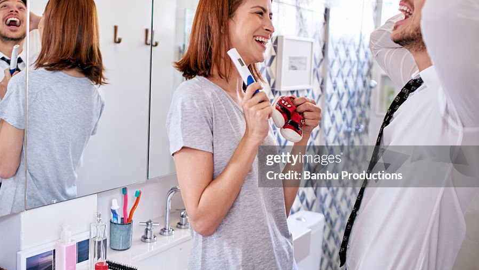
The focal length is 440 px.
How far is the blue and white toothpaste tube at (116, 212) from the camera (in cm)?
140.6
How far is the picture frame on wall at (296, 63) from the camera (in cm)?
210.2
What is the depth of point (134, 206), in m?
1.432
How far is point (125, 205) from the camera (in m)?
1.426
